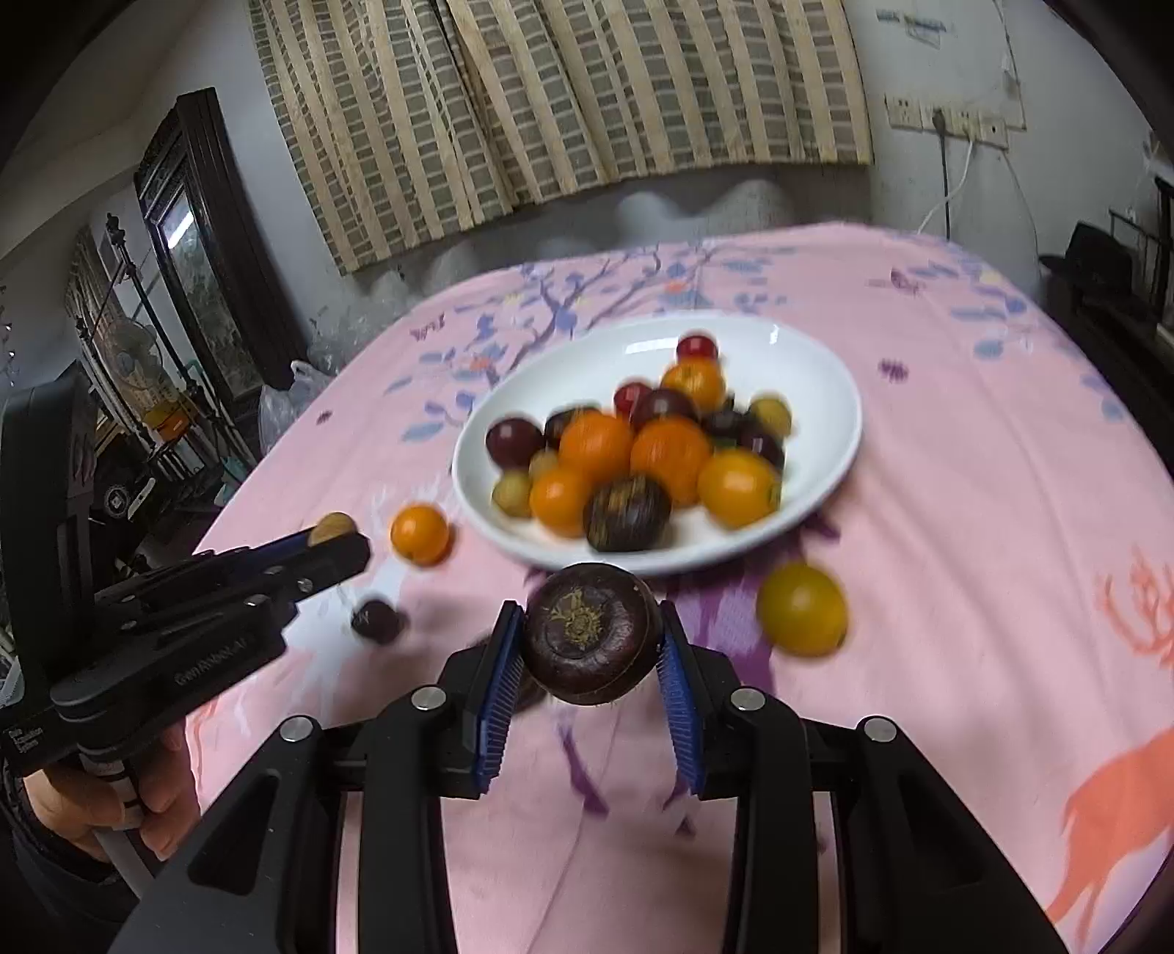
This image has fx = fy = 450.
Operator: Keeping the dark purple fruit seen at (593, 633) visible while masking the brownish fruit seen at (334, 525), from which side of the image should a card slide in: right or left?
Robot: Left
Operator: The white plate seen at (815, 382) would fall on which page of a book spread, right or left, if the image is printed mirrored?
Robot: Left
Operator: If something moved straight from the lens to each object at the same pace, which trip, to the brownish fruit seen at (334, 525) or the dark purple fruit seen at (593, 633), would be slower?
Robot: The brownish fruit
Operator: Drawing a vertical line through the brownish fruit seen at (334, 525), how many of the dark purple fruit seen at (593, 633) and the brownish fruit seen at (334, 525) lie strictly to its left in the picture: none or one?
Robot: None
